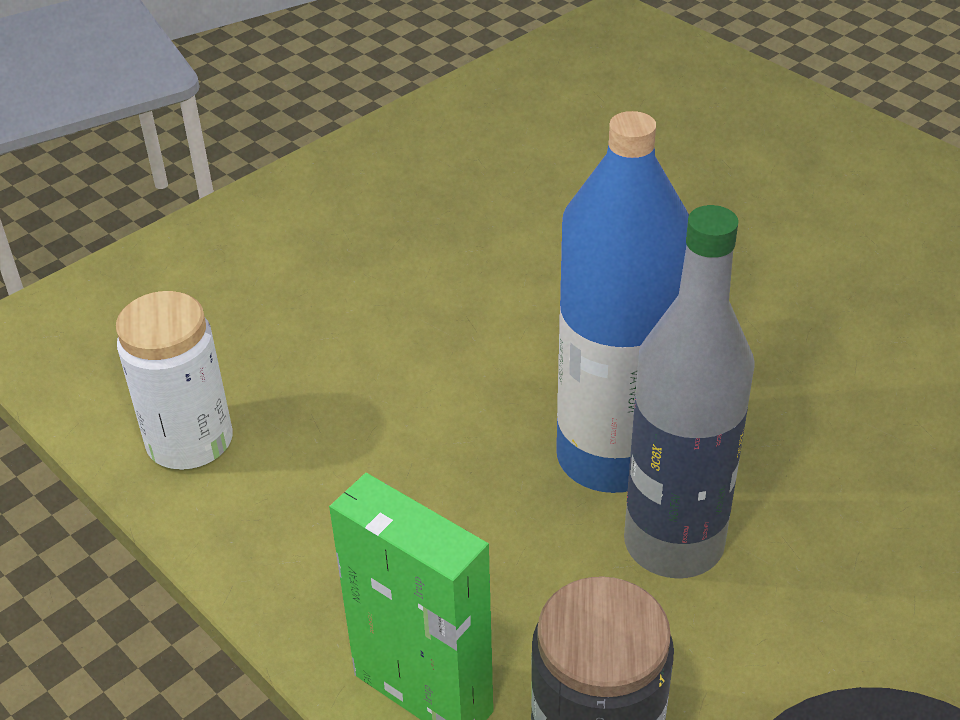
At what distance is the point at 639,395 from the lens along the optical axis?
2.945 ft

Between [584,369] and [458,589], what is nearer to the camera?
[458,589]

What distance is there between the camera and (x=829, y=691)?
915 mm

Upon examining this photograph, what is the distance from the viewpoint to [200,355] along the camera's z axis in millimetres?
1006

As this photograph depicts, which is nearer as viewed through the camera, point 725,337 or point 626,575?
point 725,337

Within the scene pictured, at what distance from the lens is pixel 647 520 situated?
3.142 ft

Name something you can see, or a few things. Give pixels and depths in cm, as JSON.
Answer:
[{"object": "jar", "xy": [601, 654], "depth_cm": 80.8}, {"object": "bottle", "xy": [613, 298], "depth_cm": 91.3}]

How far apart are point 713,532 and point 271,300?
18.89 inches

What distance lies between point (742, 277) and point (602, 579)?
1.548 ft

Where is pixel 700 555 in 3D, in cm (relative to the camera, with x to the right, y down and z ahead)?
(16.0, 14.2, 97.2)

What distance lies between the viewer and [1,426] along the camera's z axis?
7.842ft

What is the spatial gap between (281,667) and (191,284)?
438 mm

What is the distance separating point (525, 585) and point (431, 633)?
0.579ft

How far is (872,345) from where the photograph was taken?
3.822 ft

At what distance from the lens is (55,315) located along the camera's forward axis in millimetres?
1217

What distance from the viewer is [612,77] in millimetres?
1491

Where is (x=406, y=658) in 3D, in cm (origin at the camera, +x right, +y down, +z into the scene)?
(-4.7, 19.2, 86.3)

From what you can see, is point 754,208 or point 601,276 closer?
point 601,276
